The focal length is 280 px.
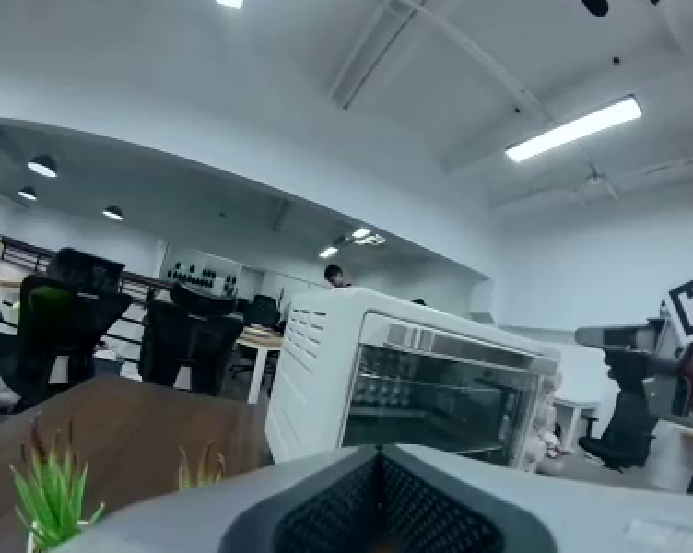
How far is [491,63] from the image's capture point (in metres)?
1.71

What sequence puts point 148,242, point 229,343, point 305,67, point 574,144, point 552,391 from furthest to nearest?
point 148,242, point 305,67, point 574,144, point 229,343, point 552,391

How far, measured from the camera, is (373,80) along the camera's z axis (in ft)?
8.08

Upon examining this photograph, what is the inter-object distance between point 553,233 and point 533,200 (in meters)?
0.48

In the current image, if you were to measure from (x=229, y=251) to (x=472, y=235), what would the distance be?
352.8 centimetres

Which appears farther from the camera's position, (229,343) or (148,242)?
(148,242)

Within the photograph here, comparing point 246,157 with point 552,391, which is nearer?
point 552,391

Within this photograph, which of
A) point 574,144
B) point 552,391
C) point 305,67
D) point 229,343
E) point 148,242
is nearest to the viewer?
point 552,391

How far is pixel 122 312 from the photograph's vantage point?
112.2cm

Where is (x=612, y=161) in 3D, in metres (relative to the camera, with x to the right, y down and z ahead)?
(2.600, -1.212, 1.982)

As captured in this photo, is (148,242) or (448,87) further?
(148,242)

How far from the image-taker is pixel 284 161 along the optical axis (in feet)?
8.78

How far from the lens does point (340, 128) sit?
286.5 centimetres

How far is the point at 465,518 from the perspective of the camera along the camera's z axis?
5.4 centimetres

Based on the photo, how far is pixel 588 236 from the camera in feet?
8.08

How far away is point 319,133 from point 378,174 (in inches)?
30.42

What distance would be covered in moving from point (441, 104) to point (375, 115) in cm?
78.1

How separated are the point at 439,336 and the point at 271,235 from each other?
4351mm

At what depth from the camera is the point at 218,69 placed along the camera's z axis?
2.38 m

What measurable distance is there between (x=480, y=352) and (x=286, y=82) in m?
3.28

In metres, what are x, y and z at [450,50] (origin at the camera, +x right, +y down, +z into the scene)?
(0.830, -1.916, 1.905)

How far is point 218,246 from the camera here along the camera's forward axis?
4.08 meters

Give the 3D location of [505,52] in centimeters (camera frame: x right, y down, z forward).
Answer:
(121.5, -181.1, 168.9)
